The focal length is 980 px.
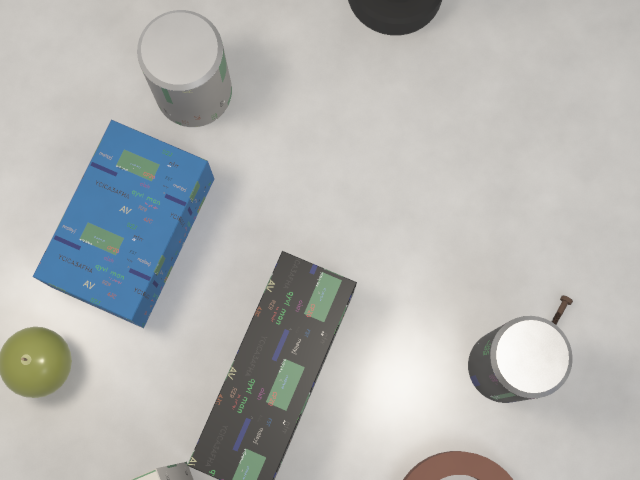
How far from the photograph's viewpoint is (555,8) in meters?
0.971

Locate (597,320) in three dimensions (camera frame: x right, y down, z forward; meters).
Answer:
(0.258, 0.075, 0.911)

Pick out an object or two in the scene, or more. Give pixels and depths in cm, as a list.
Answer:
- can [520, 360]: 78.1 cm

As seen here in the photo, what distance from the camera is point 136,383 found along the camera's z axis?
89.5 cm

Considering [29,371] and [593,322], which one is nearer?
[29,371]

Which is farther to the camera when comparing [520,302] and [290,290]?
[520,302]

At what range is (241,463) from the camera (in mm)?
813

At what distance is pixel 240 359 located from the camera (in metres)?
0.829

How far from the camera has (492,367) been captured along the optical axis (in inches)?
30.85

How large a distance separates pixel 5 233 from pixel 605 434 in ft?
1.919

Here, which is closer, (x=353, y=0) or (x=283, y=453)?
(x=283, y=453)

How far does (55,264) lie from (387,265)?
0.301 metres

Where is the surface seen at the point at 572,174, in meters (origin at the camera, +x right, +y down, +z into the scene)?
(0.242, -0.063, 0.938)

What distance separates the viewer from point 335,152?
940 millimetres

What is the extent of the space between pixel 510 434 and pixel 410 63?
366mm

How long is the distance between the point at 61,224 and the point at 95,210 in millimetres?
32

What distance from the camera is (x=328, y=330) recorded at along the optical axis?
83.5 centimetres

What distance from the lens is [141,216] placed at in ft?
2.818
